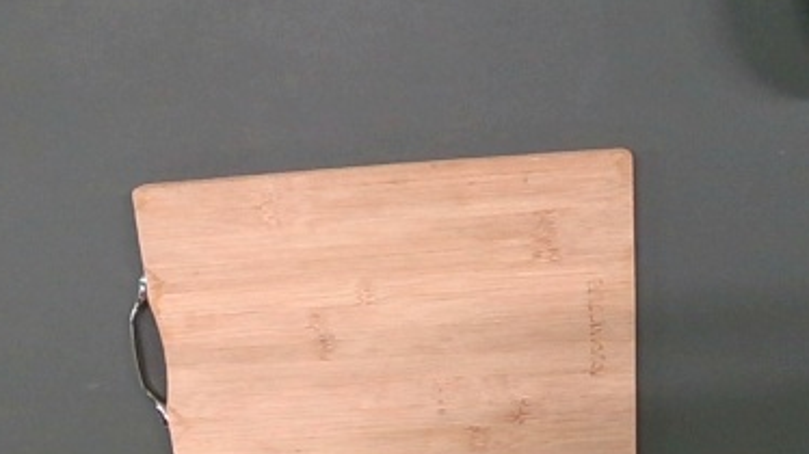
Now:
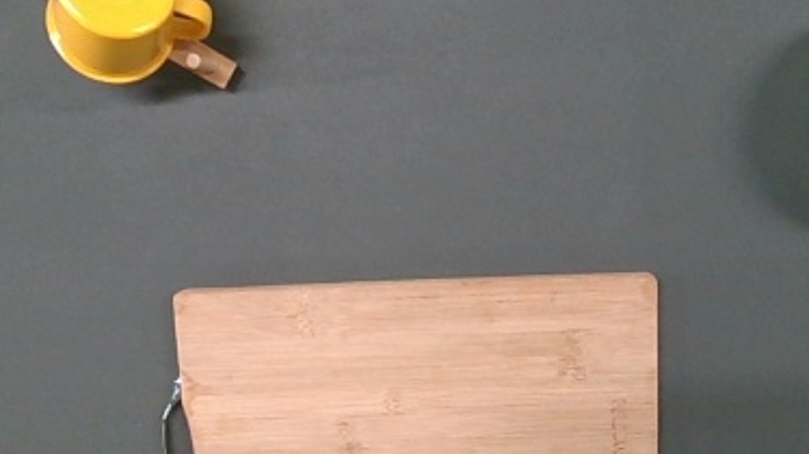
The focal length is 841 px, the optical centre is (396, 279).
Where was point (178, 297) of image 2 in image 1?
[138, 192]
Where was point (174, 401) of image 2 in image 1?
[140, 300]
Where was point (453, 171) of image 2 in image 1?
[418, 48]
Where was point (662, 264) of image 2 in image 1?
[638, 138]
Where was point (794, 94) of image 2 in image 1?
out of view
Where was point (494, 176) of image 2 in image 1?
[461, 51]
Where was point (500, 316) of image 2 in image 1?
[472, 199]
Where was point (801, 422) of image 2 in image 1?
[780, 296]
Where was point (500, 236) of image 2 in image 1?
[470, 115]
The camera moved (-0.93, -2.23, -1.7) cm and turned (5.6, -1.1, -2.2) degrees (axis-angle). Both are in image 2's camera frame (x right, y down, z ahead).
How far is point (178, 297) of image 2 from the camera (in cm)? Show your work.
In image 1: (138, 192)
Lens distortion: small
With the camera's turn undone = (138, 192) rotated by (-5.6, 1.1, 2.2) degrees = (159, 265)
Parallax in y = 265 - 297 = -32 px
Pixels from centre = 265 - 279 = -14 px
Depth = (focal length * move down - pixels from centre * move ahead) / parallax = (841 * (-2.23) - (-14) * (-1.7)) / (-32) = (-1875.43 - 23.8) / (-32) = -1899.23 / (-32) = 59.4 cm
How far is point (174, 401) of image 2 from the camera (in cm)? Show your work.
In image 1: (140, 300)
Lens distortion: small
With the camera's turn undone = (140, 300) rotated by (-5.6, 1.1, 2.2) degrees = (154, 373)
Parallax in y = 373 - 401 = -28 px
Pixels from centre = 373 - 279 = 94 px
Depth = (focal length * move down - pixels from centre * move ahead) / parallax = (841 * (-2.23) - 94 * (-1.7)) / (-28) = (-1875.43 - (-159.8)) / (-28) = -1715.63 / (-28) = 61.3 cm
